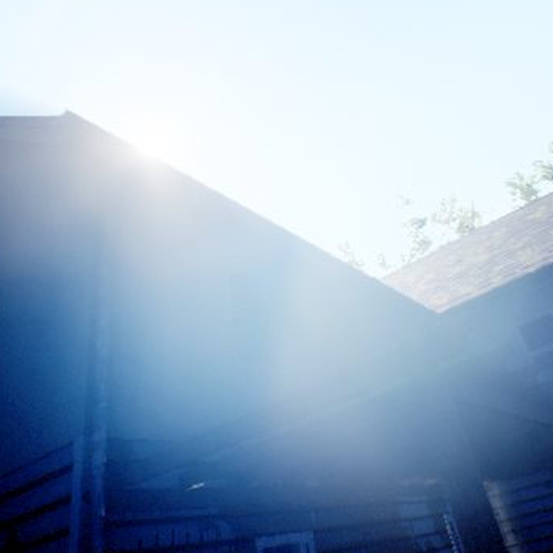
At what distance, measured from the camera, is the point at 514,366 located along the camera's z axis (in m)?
12.0

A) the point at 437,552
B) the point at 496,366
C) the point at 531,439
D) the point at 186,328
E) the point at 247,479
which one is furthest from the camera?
the point at 437,552

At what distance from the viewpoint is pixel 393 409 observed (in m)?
4.15

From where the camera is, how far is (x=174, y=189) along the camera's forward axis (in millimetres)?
7082

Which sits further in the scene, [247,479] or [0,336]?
[0,336]

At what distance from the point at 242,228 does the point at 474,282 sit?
8.26 metres

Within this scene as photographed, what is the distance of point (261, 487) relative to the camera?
628cm

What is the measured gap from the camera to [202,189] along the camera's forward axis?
23.5 ft

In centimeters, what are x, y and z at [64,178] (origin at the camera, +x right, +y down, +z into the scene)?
(-287, -135, 690)

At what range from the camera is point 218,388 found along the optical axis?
6398mm

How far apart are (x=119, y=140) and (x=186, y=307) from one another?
2230 mm

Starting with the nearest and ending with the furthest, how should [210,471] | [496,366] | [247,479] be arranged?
[496,366] → [210,471] → [247,479]

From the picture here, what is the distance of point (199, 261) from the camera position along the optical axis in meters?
7.13

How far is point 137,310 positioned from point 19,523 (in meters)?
2.17

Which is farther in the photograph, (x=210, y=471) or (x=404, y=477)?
(x=404, y=477)

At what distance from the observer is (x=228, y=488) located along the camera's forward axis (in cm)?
580

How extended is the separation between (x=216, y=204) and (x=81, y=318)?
2722 mm

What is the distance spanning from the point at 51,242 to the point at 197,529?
3.74 m

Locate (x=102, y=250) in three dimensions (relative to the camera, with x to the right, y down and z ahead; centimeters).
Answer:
(-193, -32, 574)

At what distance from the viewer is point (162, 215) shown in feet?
22.7

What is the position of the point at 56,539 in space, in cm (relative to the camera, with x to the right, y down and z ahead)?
(-183, 216, 465)

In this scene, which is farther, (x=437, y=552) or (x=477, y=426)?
(x=437, y=552)

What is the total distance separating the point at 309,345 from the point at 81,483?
4413 millimetres
